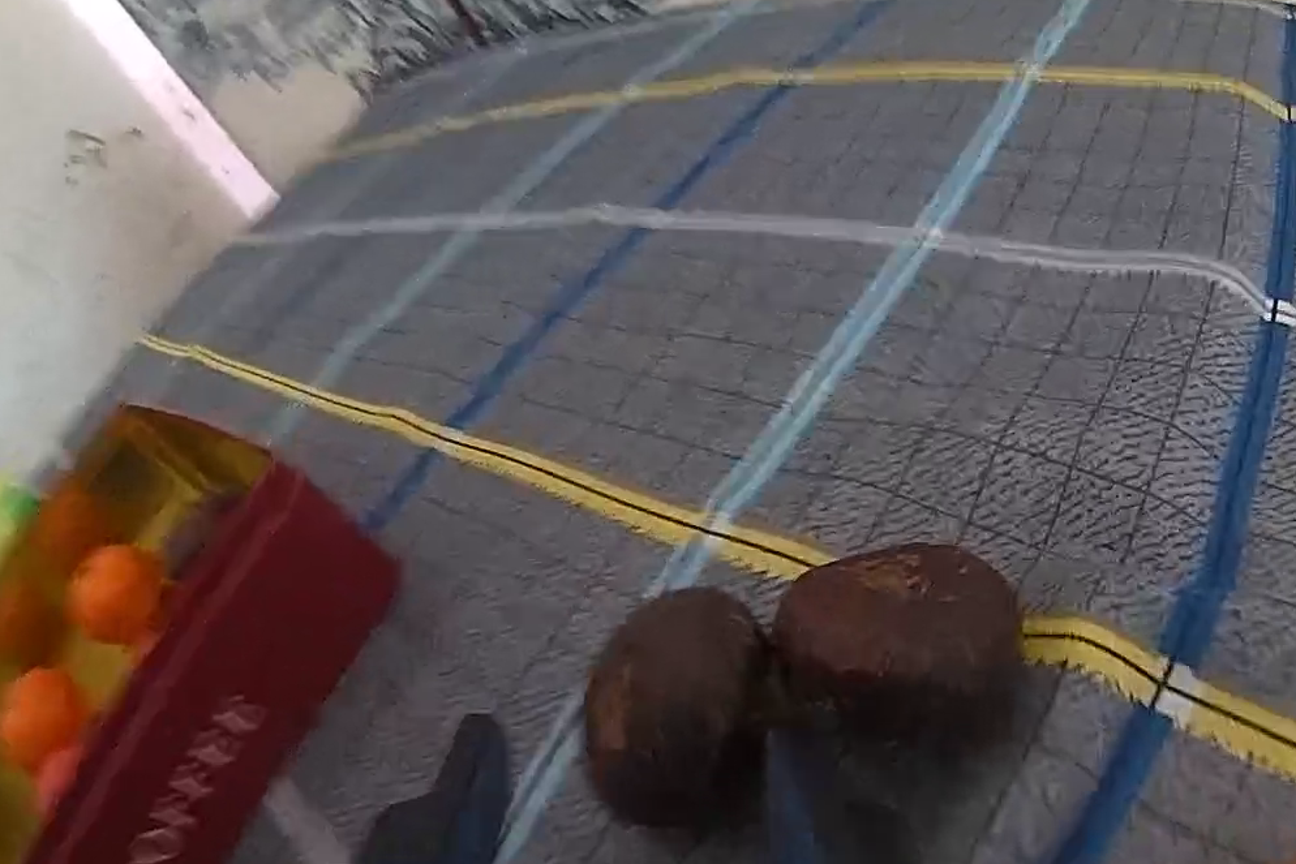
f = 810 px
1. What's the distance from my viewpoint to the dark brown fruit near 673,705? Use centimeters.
11.5cm.
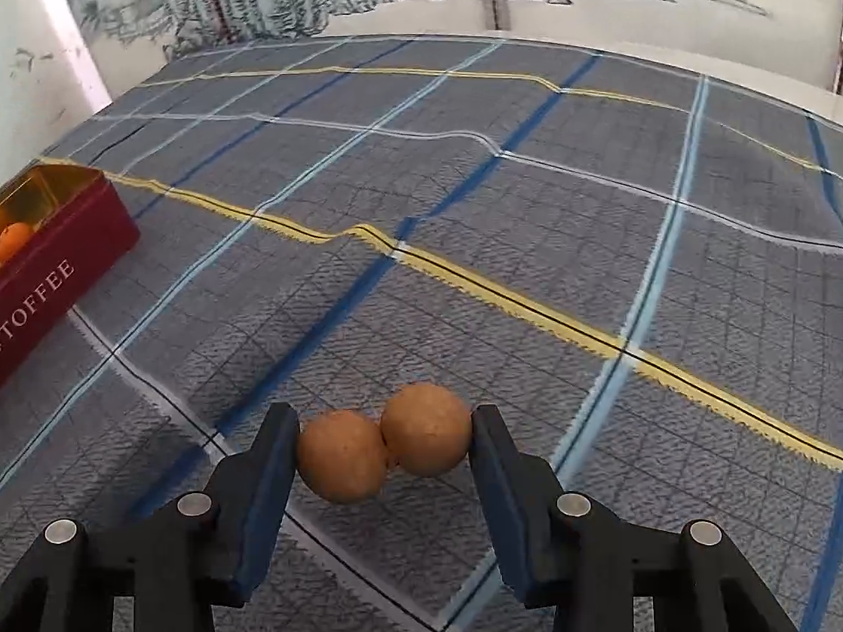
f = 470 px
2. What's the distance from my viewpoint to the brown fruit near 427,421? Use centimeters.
11.0cm.
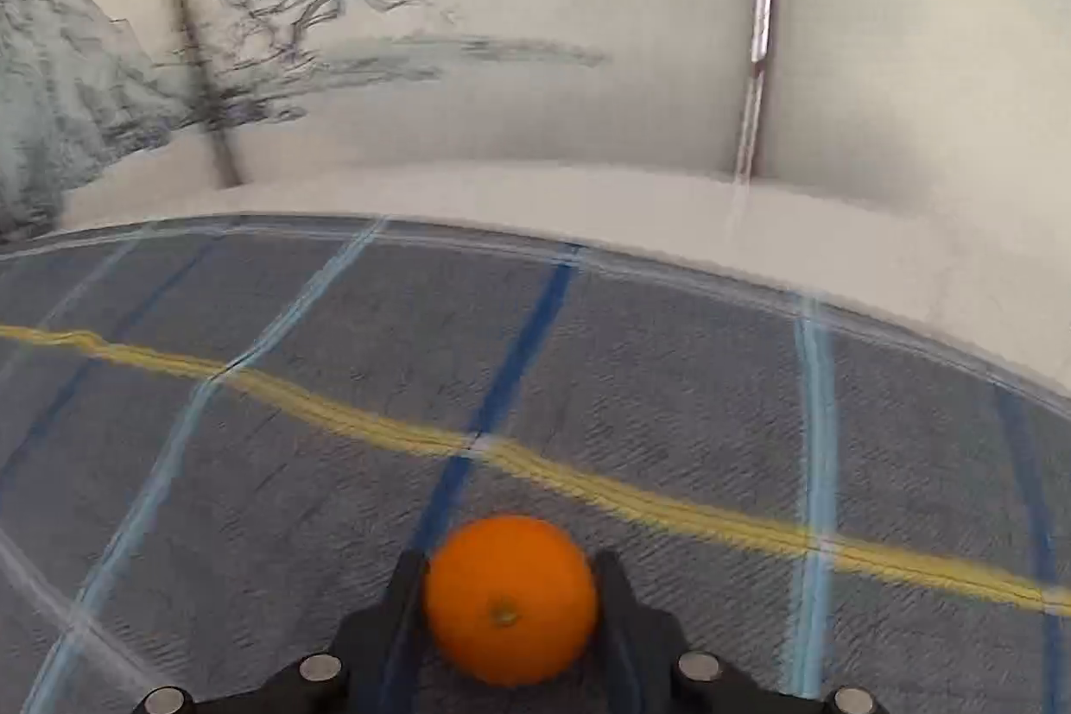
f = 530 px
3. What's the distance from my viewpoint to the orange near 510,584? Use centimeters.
9.2cm.
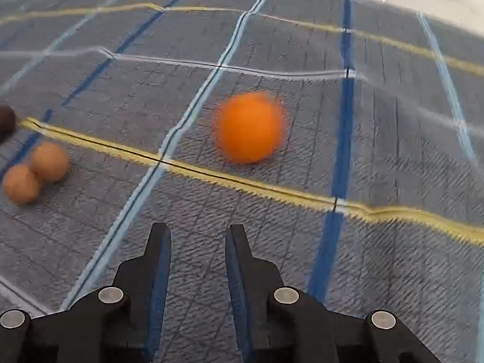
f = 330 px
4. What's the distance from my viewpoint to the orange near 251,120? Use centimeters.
16.4cm.
